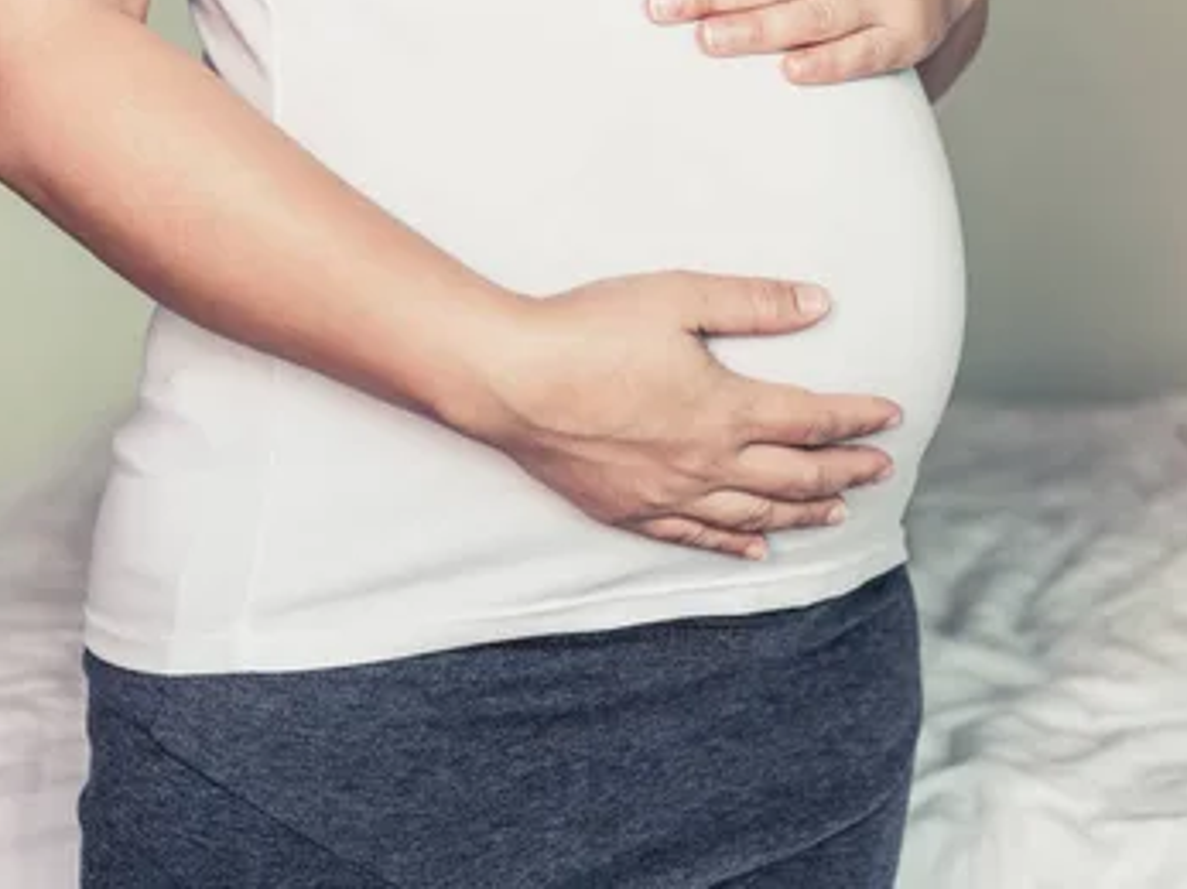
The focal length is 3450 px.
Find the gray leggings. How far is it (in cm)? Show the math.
Location: (525, 760)
Edges: (80, 801), (915, 733)
Size in pixels = sqrt((915 - 80)^2 + (801 - 733)^2) = 838 px
Real size ≈ 29.8 cm
Distance = focal length * real size / size in pixels = 3450 * 29.8 / 838 = 122.7 cm
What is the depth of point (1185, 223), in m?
3.67
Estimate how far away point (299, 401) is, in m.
1.21
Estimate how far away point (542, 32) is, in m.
1.24
